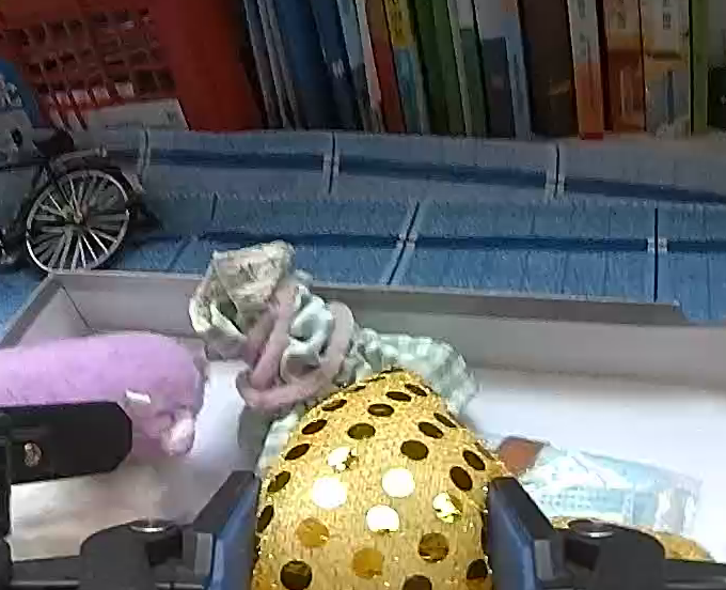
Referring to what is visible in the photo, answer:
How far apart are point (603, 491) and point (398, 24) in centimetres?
24.5

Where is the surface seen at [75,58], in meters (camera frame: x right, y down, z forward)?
(-0.158, -0.130, 0.405)

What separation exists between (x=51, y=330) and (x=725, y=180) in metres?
0.305

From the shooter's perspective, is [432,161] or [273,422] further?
[432,161]

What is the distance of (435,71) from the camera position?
0.386 m

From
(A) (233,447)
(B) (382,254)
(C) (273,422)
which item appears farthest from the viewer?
(B) (382,254)

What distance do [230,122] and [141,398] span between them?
22.0 centimetres

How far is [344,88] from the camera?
0.389 meters

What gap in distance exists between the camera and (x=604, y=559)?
8.8cm

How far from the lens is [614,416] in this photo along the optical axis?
0.829 feet

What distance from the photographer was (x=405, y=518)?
13.2cm

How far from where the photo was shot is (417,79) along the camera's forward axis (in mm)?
388

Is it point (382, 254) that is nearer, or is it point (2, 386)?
point (2, 386)

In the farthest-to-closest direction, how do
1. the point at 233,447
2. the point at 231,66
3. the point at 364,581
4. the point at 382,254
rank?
the point at 231,66 > the point at 382,254 > the point at 233,447 > the point at 364,581

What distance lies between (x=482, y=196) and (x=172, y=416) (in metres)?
0.193

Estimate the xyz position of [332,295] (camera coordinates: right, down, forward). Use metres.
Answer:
(-0.011, 0.000, 0.287)

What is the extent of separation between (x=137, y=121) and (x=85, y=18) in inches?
2.53

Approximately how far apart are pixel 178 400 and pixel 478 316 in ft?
0.344

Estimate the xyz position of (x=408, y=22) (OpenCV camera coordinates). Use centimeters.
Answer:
(2.2, -13.2, 37.1)

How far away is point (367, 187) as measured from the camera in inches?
15.00

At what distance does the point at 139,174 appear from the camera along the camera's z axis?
1.355 feet

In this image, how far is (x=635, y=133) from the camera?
15.49 inches

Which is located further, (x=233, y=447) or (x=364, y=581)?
(x=233, y=447)
